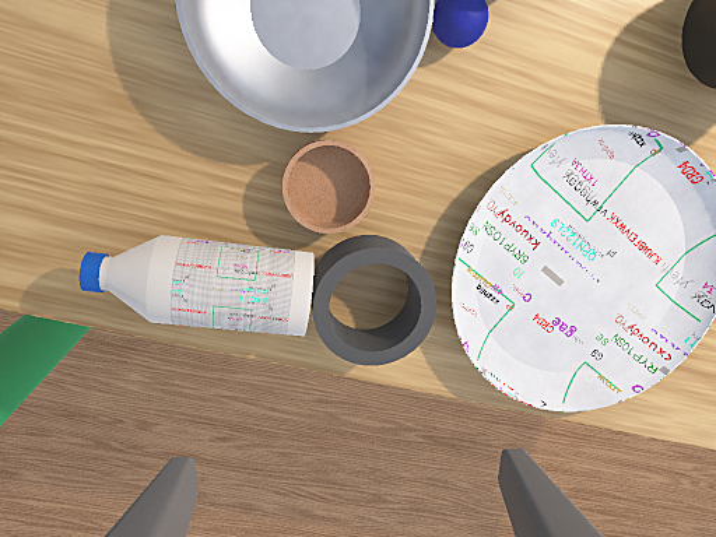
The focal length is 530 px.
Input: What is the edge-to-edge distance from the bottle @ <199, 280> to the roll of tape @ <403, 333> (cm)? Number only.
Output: 0.4
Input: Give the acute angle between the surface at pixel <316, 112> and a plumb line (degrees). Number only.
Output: 47
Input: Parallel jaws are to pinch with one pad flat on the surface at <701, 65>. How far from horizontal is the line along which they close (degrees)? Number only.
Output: 8
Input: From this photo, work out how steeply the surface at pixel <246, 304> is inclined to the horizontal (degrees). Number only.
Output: 3
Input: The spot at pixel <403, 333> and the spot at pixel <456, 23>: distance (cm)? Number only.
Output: 24.5
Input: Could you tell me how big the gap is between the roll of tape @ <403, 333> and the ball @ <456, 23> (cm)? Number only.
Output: 15.9
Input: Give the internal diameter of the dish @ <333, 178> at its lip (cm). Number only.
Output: 6.5
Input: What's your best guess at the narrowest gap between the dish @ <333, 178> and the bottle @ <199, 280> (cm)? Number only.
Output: 1.7
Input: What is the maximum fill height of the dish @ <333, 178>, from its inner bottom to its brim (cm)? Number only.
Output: 2.3
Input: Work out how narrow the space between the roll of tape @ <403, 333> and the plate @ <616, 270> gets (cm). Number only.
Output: 1.9
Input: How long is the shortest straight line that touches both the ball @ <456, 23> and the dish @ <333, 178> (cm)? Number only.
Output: 10.4
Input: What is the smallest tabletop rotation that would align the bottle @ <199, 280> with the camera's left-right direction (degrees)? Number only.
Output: 9
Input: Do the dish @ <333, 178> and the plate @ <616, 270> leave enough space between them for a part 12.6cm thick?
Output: No
